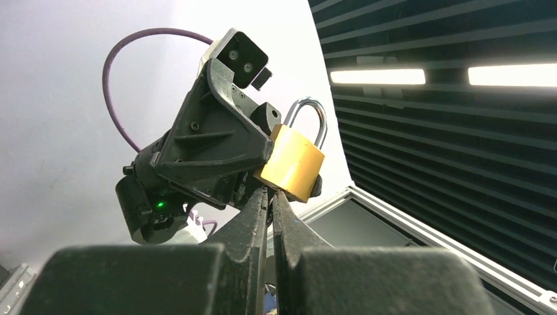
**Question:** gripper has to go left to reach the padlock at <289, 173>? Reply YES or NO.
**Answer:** NO

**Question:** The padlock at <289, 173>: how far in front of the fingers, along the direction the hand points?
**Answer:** 0.008 metres

